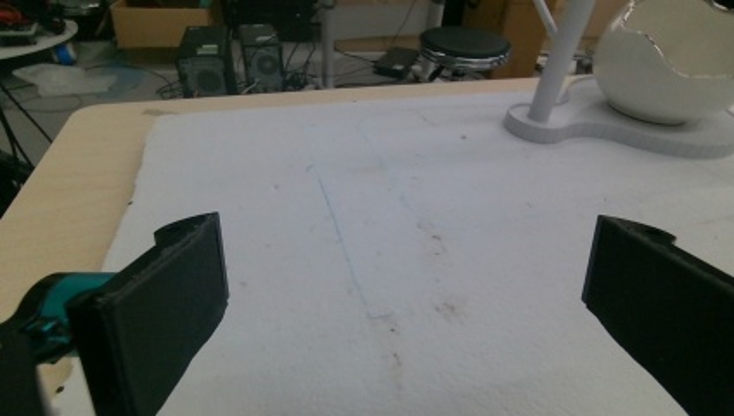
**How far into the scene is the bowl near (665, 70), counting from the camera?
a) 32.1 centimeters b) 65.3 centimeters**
a

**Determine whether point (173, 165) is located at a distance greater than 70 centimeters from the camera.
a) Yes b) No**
b

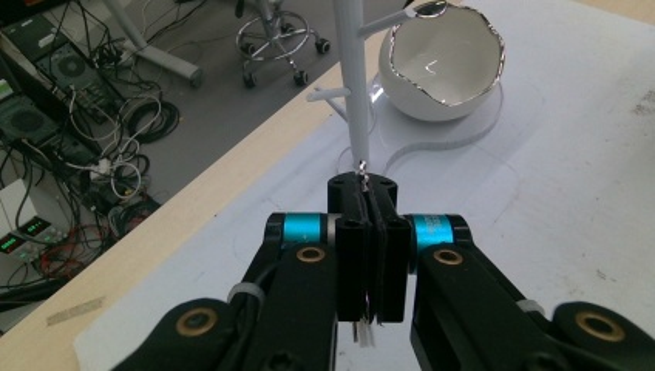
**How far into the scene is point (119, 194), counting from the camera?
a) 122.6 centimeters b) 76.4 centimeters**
a

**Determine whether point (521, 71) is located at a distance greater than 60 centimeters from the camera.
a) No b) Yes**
a

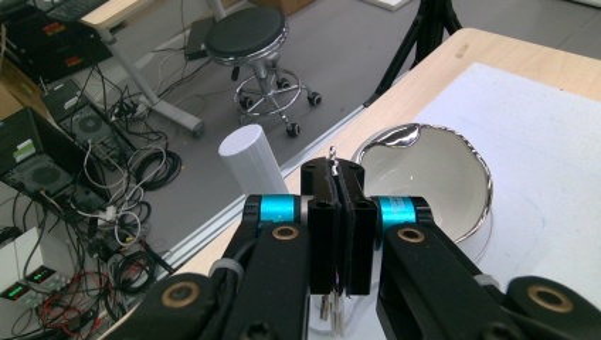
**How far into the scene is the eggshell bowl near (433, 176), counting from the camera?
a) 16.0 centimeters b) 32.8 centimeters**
b

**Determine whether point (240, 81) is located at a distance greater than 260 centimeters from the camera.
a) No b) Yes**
a

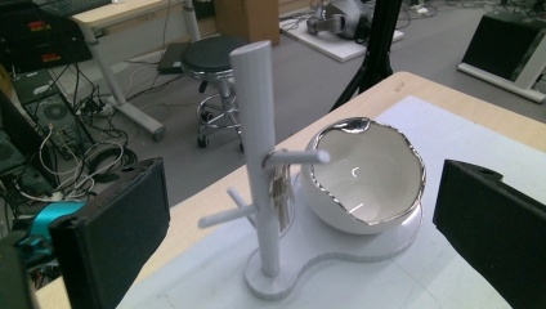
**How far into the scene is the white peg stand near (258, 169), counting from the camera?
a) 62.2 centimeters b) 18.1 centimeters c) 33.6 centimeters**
b

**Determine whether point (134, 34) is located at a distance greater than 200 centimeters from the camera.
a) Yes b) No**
b

